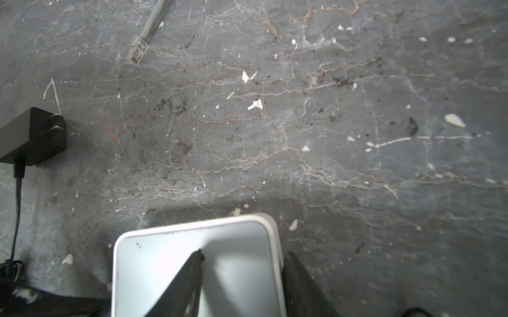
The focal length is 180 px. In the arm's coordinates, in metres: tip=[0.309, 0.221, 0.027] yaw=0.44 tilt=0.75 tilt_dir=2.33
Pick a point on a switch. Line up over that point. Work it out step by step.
Switch: pixel (164, 274)
Spot straight below the gripper: (242, 260)
Error right in the picture: about -0.046 m
Error up in the picture: about -0.010 m
Picture right, in the arm's axes = (cos(yaw), sin(yaw)) = (cos(0.44), sin(0.44)) = (0.905, 0.426)
Picture up, in the arm's axes = (-sin(yaw), cos(yaw)) = (-0.426, 0.905)
Move = error right * picture right + error up * picture up = -0.046 * (0.905, 0.426) + (-0.010) * (-0.426, 0.905) = (-0.037, -0.029) m
New position = tip + move = (0.309, 0.221) + (-0.037, -0.029) = (0.272, 0.192) m
Length of the move = sqrt((-0.037)^2 + (-0.029)^2) = 0.047 m
Already lined up (within 0.02 m)? 0.047 >= 0.02, so no
